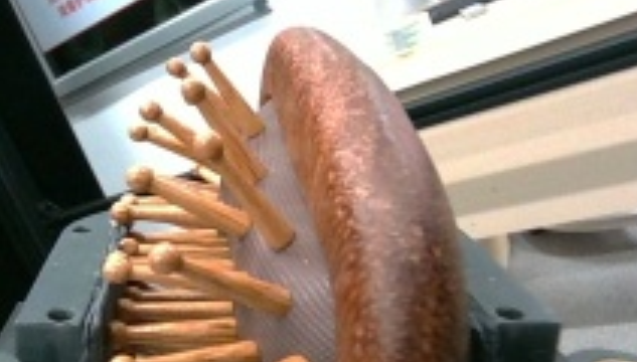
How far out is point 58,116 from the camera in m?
1.305

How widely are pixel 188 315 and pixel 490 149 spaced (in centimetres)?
128.0

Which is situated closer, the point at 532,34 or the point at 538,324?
the point at 538,324

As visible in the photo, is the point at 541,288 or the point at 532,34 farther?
the point at 541,288

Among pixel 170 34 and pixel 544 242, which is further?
pixel 544 242

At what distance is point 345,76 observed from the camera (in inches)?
3.50

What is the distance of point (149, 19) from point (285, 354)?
1.395 meters

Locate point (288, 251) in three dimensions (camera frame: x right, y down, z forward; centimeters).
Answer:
(-0.4, 1.0, 9.0)

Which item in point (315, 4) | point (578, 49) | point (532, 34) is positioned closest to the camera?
point (578, 49)

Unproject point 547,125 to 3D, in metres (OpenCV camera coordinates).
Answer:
(0.401, -0.097, 1.276)

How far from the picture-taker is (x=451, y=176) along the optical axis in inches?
54.07

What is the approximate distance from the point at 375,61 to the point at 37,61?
0.681 meters

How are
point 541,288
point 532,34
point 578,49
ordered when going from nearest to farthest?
1. point 578,49
2. point 532,34
3. point 541,288

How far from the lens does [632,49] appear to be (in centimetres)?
87.7

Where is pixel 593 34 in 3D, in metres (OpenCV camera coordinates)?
(0.353, -0.190, 0.953)

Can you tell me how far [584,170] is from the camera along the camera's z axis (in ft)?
4.246

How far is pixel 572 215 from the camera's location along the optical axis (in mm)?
1342

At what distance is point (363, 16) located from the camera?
1.457 meters

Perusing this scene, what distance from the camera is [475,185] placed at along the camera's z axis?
136.7 cm

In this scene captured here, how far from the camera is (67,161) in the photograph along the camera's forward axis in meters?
1.335

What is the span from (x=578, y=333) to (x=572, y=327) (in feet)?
0.100

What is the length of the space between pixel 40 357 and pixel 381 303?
4.1cm

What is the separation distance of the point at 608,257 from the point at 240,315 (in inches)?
71.48
